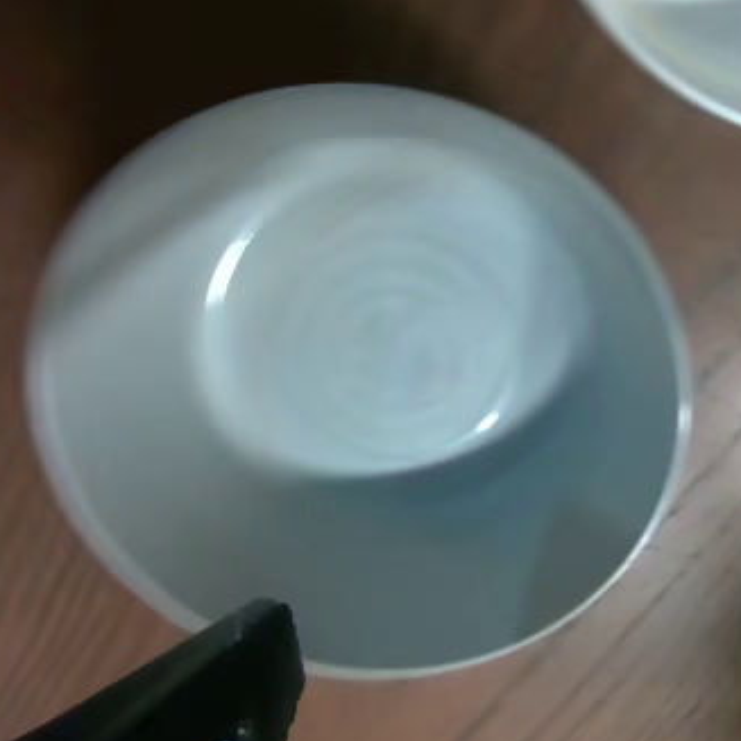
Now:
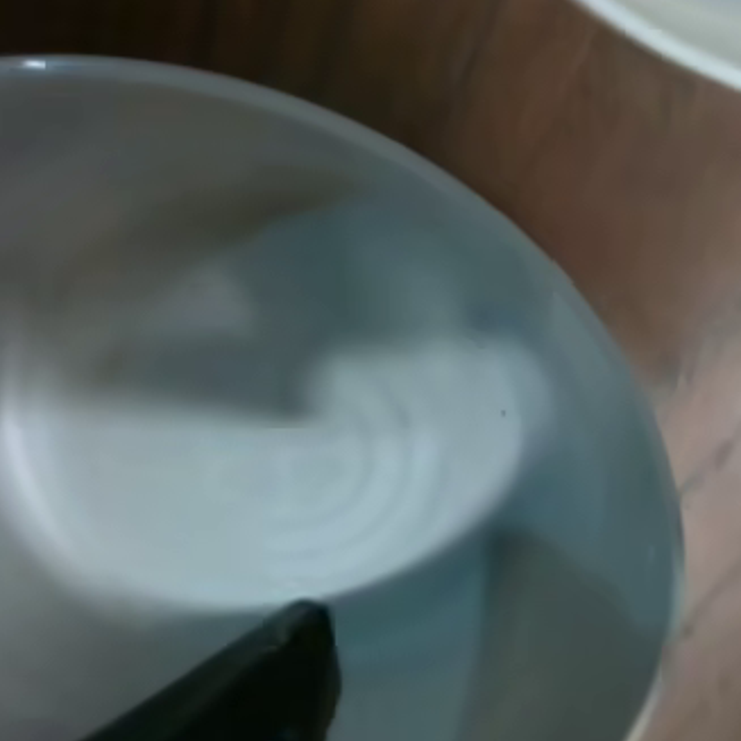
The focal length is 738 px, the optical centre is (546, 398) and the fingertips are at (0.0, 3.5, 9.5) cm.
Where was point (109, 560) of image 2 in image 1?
[258, 423]
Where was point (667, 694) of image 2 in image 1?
[657, 561]
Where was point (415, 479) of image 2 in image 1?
[489, 385]
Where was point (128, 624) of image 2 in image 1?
[269, 486]
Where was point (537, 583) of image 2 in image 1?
[570, 464]
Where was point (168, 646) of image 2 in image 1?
[298, 499]
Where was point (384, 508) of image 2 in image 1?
[464, 406]
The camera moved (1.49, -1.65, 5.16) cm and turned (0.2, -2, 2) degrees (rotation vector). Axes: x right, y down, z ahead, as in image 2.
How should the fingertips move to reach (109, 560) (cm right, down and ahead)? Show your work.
Same point in image 1: (258, 423)
Lens distortion: small
Without the rotation = (258, 423) rotated by (-0.2, 2, -2) degrees = (288, 435)
Shift in x = 288 − 109 = 179 px
Pixels from centre = 288 − 546 = -258 px
Depth = (focal length × move right − pixels from centre × move ahead) / shift = (738 × 1.49 − (-258) × 5.16) / 179 = (1099.62 − (-1331.28)) / 179 = 2430.9 / 179 = 13.6 cm
Right of the camera = (x − centre x) × depth / focal length = (109 − 546) × 13.6 / 738 = -8.1 cm
Down from the camera = (y − centre y) × depth / focal length = (560 − 398) × 13.6 / 738 = 3.0 cm
From the fingertips = (right, down, depth) − fingertips = (-8.1, 3.0, 13.6) − (0.0, 3.5, 9.5) = (-8.1, -0.5, 4.1) cm
Would the fingertips close on that exact spot? no
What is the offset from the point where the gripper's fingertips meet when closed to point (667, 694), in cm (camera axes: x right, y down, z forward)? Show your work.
Same point in image 1: (657, 561)
Lens distortion: small
Without the rotation = (657, 561) rotated by (-0.2, 2, -2) degrees = (689, 560)
Shift in y = 560 − 694 = -134 px
Pixels from centre = 560 − 398 = 162 px
Depth = (focal length × move down − pixels from centre × move ahead) / shift = (738 × (-1.65) − 162 × 5.16) / (-134) = (-1217.7 − 835.92) / (-134) = -2053.62 / (-134) = 15.3 cm
Right of the camera = (x − centre x) × depth / focal length = (667 − 546) × 15.3 / 738 = 2.5 cm
Down from the camera = (y − centre y) × depth / focal length = (694 − 398) × 15.3 / 738 = 6.1 cm
From the fingertips = (right, down, depth) − fingertips = (2.5, 6.1, 15.3) − (0.0, 3.5, 9.5) = (2.5, 2.6, 5.8) cm
Would the fingertips close on that exact spot? no
